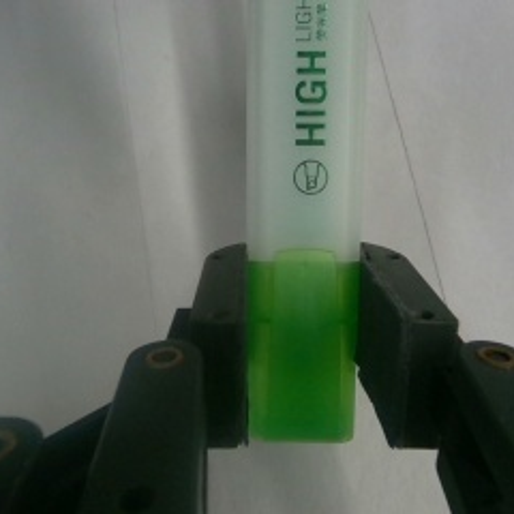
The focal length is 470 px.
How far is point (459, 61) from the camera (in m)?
0.17
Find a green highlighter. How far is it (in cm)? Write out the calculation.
Position in the image: (307, 33)
Edge pixels: (249, 220), (358, 220)
Size in the image = 358 - 249 = 109 px
Real size ~ 1.9 cm
Distance = focal length * real size / size in the image = 470 * 1.9 / 109 = 8.2 cm
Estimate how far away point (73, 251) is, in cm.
14.9
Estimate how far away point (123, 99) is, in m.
0.16
